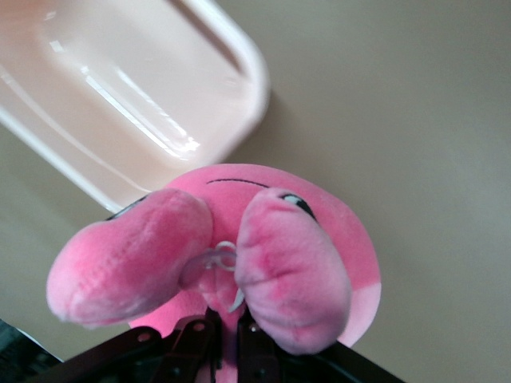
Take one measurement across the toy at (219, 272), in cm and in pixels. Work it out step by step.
Physical span ≈ 13.3 cm
Endpoints: (63, 319), (364, 230)
Apparent span = √((364 - 63)² + (319 - 230)²) = 314 px
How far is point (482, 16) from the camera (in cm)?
35.4
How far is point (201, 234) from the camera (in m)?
0.123
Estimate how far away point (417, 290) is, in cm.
49.3
